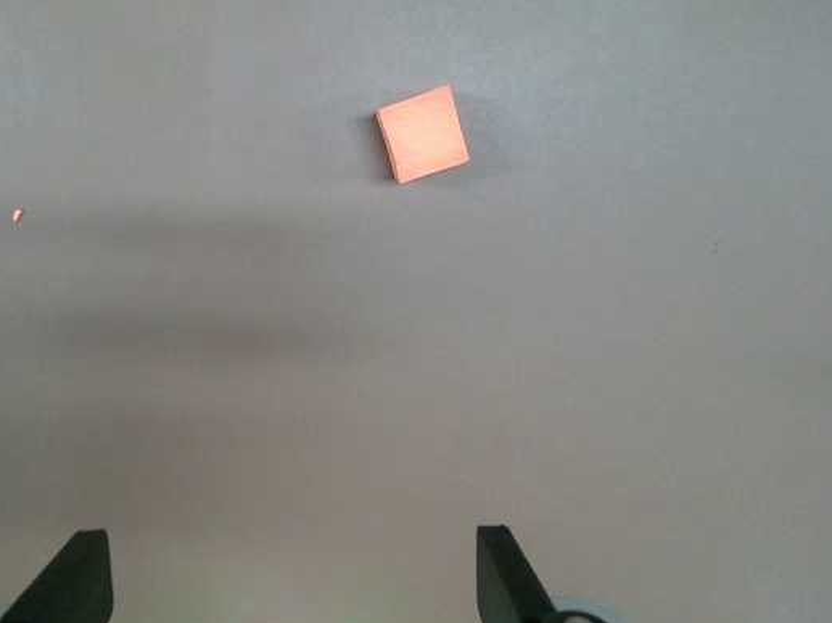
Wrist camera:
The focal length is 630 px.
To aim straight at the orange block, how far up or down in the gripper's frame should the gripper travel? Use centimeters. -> 16.2 cm up
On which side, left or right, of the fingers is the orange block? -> right
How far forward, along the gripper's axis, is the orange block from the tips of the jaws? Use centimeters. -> ~36.3 cm
